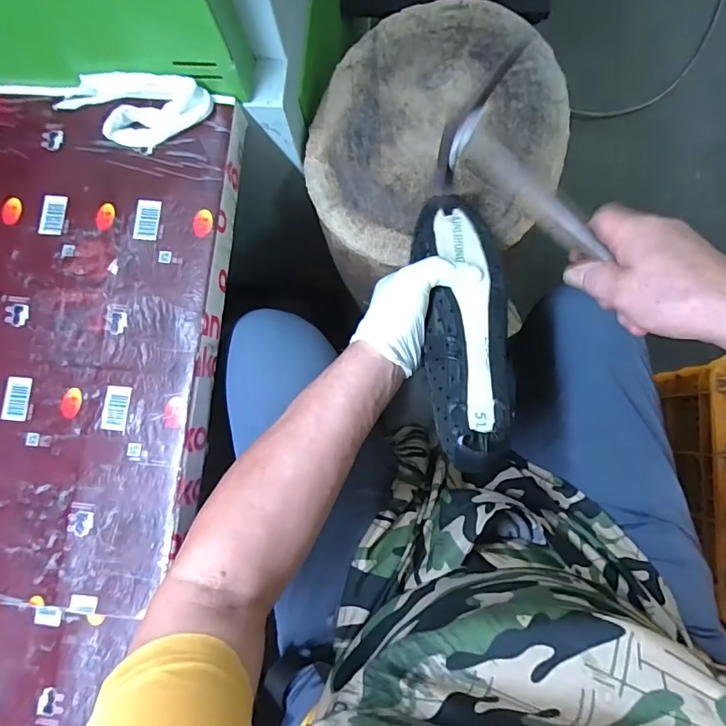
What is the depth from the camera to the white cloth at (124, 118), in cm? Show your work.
Edge pixels: (53, 106), (208, 116)
True span across the view ≈ 14.7 cm
Span in the image = √((208 − 53)² + (116 − 106)²) = 155 px
Focal length ≈ 460 px
Distance from the camera = focal length × true span / span in the image = 460 × 14.7 / 155 = 43.6 cm
